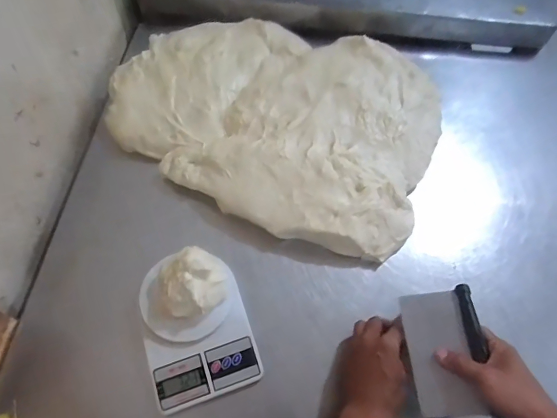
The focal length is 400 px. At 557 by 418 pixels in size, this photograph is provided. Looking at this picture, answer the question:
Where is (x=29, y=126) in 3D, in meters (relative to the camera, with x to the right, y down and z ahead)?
(-0.402, -0.133, 0.642)

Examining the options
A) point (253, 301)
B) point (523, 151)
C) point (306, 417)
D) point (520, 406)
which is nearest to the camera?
point (520, 406)

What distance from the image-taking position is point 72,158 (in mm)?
763

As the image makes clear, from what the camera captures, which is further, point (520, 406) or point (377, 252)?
point (377, 252)

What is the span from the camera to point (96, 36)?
809 millimetres

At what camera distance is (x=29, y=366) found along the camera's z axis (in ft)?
1.904

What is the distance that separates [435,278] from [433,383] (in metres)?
0.198

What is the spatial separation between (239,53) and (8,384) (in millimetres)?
677

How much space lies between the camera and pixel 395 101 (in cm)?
74.1

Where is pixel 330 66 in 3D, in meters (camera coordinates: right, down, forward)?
(0.100, -0.274, 0.763)

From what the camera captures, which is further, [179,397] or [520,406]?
[179,397]

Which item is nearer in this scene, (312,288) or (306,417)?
(306,417)

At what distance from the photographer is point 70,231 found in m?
0.673

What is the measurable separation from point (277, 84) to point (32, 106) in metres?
0.415

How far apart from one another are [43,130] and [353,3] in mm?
678

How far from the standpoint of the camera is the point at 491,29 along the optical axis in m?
0.881

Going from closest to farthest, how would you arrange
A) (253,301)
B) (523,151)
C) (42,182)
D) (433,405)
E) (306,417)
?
(433,405) < (306,417) < (253,301) < (42,182) < (523,151)

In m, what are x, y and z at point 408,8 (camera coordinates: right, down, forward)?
(0.284, -0.439, 0.868)

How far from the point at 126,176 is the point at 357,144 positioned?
42.5cm

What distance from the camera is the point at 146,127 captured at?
72.2 centimetres

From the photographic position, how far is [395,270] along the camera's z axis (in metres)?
0.652

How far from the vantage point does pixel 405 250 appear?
2.207ft

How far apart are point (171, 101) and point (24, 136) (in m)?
0.249
